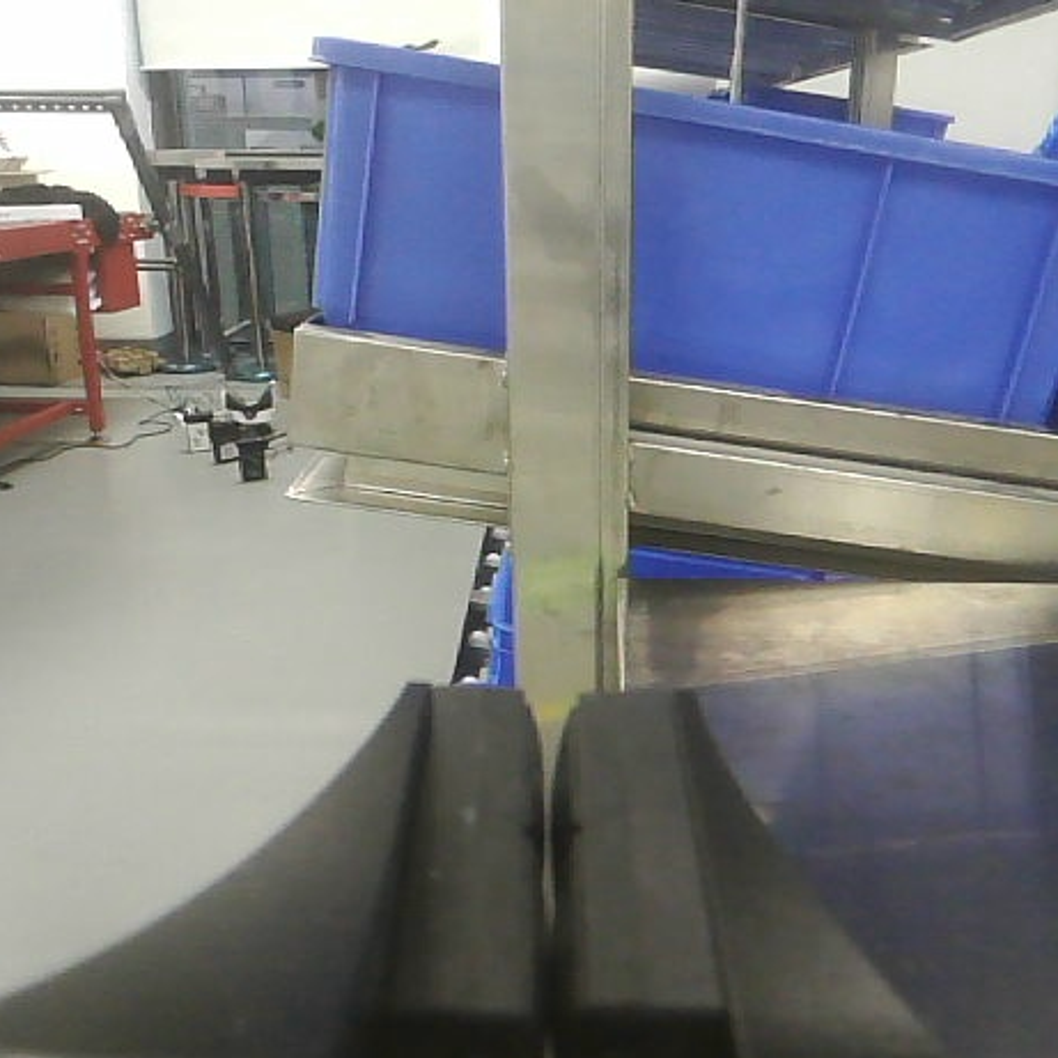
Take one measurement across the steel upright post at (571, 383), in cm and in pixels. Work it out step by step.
True size ≈ 6.3 cm
Opposite edges: (508, 383), (627, 383)
Size in the image = 627 - 508 = 119 px
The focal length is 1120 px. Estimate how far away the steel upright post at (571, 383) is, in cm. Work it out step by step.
Distance = focal length × true size / size in the image = 1120 × 6.3 / 119 = 59.3 cm
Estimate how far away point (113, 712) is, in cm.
209.7
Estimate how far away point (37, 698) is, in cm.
215.6
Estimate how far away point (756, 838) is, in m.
0.09
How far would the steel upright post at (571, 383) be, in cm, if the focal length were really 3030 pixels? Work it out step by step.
Distance = focal length × true size / size in the image = 3030 × 6.3 / 119 = 160.4 cm
